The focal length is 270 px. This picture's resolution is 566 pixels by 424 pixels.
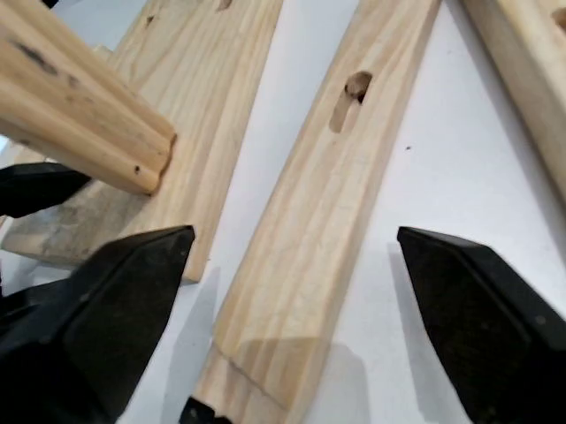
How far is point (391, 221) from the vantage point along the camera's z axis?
112mm

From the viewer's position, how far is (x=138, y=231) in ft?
0.424

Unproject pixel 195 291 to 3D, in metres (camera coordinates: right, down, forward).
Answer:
(-0.045, 0.034, 0.134)

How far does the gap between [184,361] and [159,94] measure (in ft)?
0.529

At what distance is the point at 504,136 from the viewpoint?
0.108 meters

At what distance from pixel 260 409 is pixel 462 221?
9.8 cm

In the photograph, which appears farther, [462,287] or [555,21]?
[555,21]

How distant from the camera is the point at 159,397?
117 mm

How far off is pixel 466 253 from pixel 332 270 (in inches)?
1.59

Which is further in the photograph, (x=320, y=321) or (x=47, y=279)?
(x=47, y=279)

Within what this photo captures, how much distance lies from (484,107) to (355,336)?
112 mm

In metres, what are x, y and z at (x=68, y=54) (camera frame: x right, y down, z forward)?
(-0.079, -0.062, 0.096)

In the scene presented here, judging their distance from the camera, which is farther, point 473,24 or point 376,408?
point 473,24

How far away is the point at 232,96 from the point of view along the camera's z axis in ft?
0.513

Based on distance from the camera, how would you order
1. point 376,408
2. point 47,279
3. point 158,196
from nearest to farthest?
1. point 376,408
2. point 158,196
3. point 47,279

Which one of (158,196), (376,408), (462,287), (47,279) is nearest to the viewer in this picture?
(462,287)

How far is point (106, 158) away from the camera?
0.111 metres

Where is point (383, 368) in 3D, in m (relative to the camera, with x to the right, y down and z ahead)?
(0.033, 0.049, 0.092)

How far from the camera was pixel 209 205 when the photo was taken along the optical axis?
14.0 cm

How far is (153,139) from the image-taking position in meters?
0.133

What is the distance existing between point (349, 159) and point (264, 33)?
13.4cm

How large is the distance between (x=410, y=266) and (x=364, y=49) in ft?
0.342

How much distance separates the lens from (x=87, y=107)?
0.103 m
